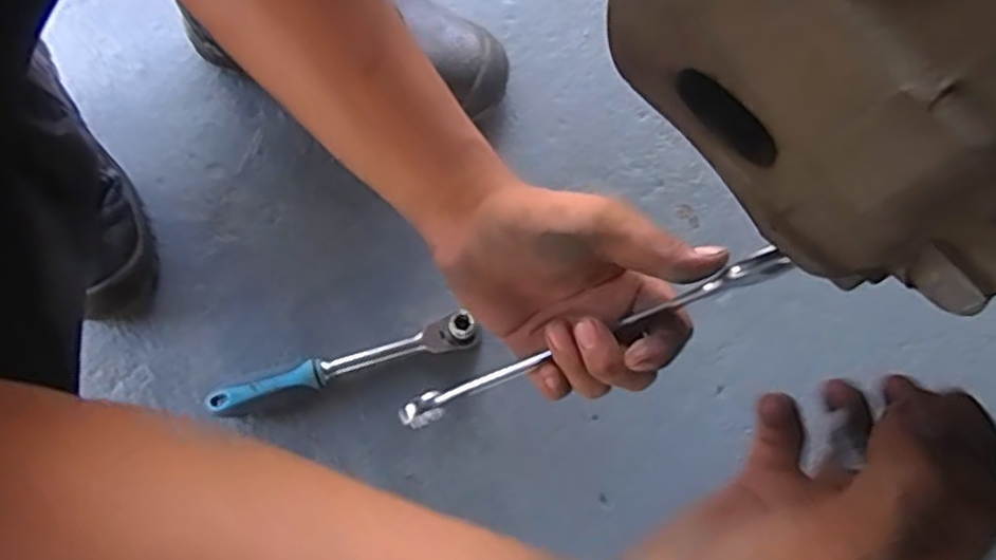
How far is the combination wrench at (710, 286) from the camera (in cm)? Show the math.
Edge pixels: (400, 420), (785, 256)
True size across the view ≈ 21.7 cm
Size in the image = √((785 - 400)² + (420 - 256)²) = 418 px
Focal length ≈ 760 px
Distance = focal length × true size / size in the image = 760 × 21.7 / 418 = 39.5 cm
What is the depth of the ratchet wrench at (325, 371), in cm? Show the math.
Edge pixels: (210, 411), (478, 325)
True size across the view ≈ 24.3 cm
Size in the image = √((478 - 210)² + (411 - 325)²) = 281 px
Distance = focal length × true size / size in the image = 760 × 24.3 / 281 = 65.7 cm
